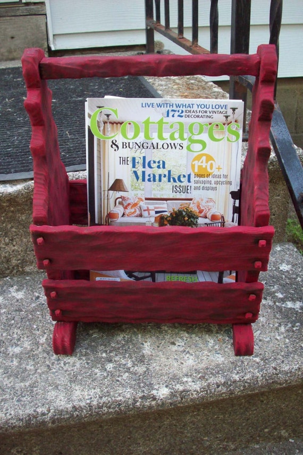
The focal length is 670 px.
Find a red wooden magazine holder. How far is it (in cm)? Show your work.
Location: (147, 240)
Edge pixels: (126, 57), (162, 321)
Apparent span = sqrt((162 - 126)^2 + (321 - 57)^2) = 266 px
Real span ≈ 36.7 cm
Depth = focal length * real span / apparent span = 670 * 36.7 / 266 = 92.4 cm
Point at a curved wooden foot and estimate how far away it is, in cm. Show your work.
Location: (64, 337)
Edge pixels: (61, 353), (66, 322)
Apparent span = sqrt((66 - 61)^2 + (353 - 322)^2) = 31 px
Real span ≈ 4.6 cm
Depth = focal length * real span / apparent span = 670 * 4.6 / 31 = 99.4 cm
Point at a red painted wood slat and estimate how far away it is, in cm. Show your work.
Location: (153, 247)
Edge pixels: (34, 247), (270, 247)
Apparent span = 270 - 34 = 236 px
Real span ≈ 32.2 cm
Depth = focal length * real span / apparent span = 670 * 32.2 / 236 = 91.4 cm
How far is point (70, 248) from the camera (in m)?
0.92
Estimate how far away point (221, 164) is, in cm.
99.2
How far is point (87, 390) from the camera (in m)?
0.96
